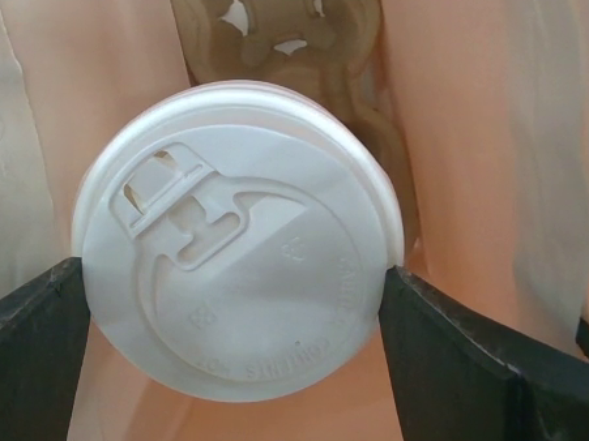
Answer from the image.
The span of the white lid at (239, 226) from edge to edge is 8 centimetres.
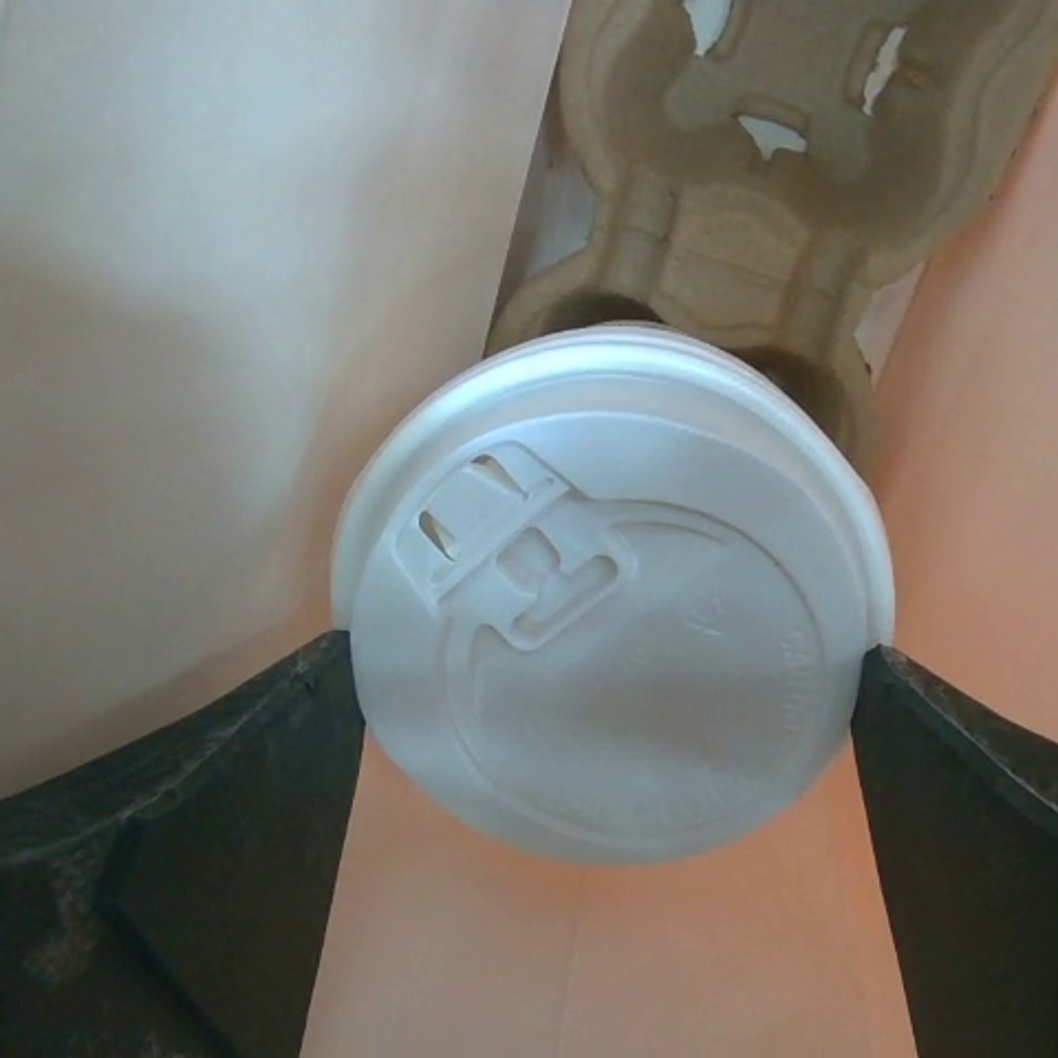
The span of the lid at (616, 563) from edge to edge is 8 centimetres.
